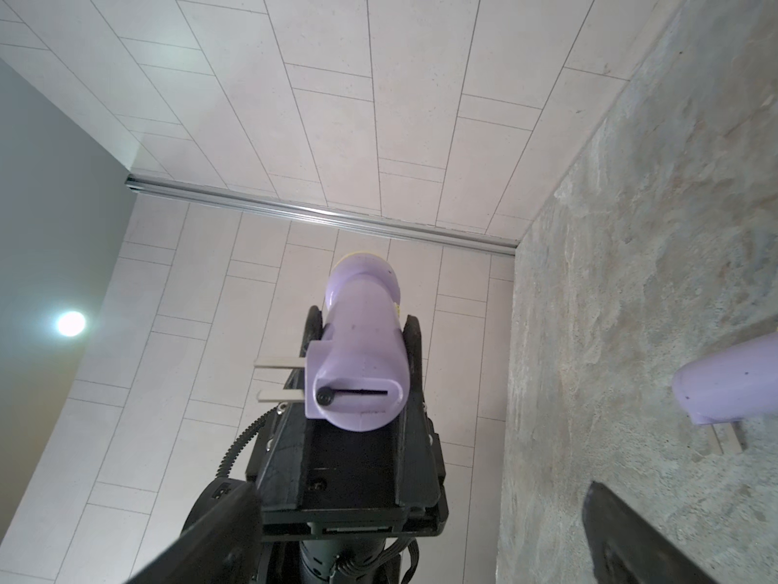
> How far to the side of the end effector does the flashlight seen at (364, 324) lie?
left 2.4 cm
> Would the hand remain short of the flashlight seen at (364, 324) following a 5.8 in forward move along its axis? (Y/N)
N
